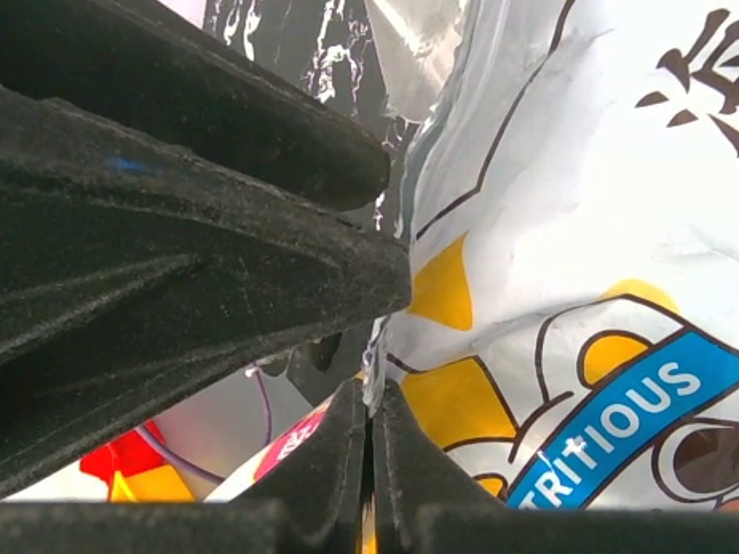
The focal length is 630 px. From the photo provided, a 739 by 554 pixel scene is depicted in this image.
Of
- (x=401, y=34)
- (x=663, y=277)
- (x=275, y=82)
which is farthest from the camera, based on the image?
(x=401, y=34)

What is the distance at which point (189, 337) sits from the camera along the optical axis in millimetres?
97

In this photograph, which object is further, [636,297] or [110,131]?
[636,297]

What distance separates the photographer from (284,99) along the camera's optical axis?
105 mm

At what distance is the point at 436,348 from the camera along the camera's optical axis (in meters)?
0.140

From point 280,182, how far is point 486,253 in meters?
0.048

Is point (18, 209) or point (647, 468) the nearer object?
point (18, 209)

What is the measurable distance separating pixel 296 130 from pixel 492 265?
54mm

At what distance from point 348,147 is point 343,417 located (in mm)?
48

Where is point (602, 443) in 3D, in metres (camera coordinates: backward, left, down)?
(-0.147, -0.056, 0.040)

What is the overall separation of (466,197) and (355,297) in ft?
0.145

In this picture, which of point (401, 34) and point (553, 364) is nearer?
point (553, 364)

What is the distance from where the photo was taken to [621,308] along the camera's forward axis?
13.5cm

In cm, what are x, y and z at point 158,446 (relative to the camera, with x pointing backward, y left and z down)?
(-90.1, 30.7, 24.7)

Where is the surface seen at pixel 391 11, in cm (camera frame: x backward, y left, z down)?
(-45.8, -1.6, -19.0)

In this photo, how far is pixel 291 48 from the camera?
59.6cm

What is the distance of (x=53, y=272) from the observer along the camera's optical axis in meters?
0.081

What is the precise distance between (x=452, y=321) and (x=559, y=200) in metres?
0.035

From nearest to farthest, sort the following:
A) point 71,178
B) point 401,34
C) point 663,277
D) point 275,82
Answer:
point 71,178 → point 275,82 → point 663,277 → point 401,34

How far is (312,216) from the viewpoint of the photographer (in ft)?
0.292

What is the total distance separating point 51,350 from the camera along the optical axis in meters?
0.092

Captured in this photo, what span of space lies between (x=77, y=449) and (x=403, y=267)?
5.7 cm

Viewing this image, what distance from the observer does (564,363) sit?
0.466ft
